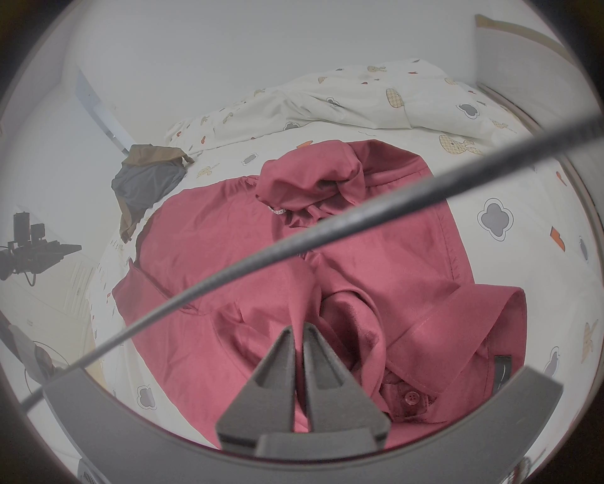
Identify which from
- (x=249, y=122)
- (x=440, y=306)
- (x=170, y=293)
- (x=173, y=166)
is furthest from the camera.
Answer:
(x=173, y=166)

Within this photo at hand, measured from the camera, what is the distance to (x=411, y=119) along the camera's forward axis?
21.8 cm

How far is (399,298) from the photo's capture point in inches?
4.63

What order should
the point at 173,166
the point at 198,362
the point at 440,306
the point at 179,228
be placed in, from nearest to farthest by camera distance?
the point at 440,306
the point at 198,362
the point at 179,228
the point at 173,166

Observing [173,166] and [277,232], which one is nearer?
[277,232]

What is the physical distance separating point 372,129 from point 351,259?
0.939ft

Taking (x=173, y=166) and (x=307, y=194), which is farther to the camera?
(x=173, y=166)

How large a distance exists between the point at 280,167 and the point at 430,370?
21.0 cm

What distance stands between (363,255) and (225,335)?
15.2 cm

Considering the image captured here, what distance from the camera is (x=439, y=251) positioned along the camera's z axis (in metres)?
0.124

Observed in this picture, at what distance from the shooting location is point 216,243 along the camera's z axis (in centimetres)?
23.5

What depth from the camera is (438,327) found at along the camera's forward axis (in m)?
0.087

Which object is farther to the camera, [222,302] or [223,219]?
[223,219]

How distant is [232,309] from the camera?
0.153 m

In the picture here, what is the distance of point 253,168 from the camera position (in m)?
0.329

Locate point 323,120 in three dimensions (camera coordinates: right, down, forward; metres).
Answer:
(0.054, -0.300, 0.344)

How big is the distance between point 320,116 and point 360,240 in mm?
347

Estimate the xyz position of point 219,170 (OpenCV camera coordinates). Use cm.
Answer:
(-22.9, -19.8, 40.1)

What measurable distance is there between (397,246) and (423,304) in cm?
5.5

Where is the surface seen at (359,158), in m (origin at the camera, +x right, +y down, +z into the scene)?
(0.065, -0.094, 0.166)

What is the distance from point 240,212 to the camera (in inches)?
9.89

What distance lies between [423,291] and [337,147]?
15.0 centimetres

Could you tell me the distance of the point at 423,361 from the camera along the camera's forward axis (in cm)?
8.0
